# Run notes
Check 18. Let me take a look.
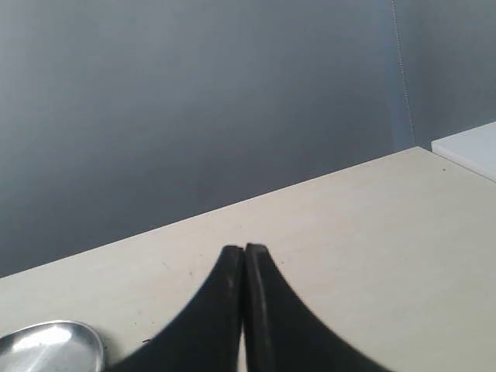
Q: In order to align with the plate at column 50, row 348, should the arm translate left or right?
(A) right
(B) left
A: (B) left
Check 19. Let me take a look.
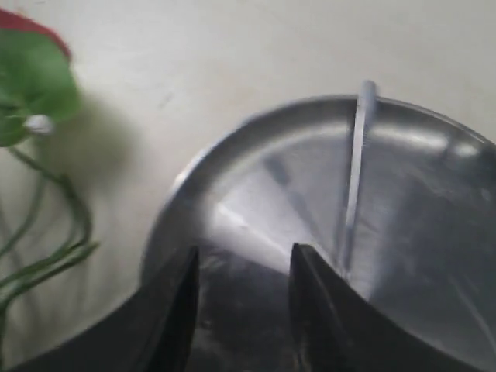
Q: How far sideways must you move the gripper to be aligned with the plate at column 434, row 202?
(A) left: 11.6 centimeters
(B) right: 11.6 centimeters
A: (B) right: 11.6 centimeters
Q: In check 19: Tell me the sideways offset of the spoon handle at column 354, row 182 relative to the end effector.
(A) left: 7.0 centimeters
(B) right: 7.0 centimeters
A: (B) right: 7.0 centimeters
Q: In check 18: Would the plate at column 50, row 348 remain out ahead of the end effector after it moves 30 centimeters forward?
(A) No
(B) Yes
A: (A) No
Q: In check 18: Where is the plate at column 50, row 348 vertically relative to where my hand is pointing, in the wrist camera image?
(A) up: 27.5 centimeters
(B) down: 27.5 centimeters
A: (B) down: 27.5 centimeters
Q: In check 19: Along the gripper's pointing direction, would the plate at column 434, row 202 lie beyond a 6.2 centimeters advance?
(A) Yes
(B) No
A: (A) Yes
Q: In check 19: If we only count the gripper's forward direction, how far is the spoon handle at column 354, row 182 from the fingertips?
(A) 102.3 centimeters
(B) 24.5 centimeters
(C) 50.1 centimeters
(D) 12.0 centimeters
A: (D) 12.0 centimeters
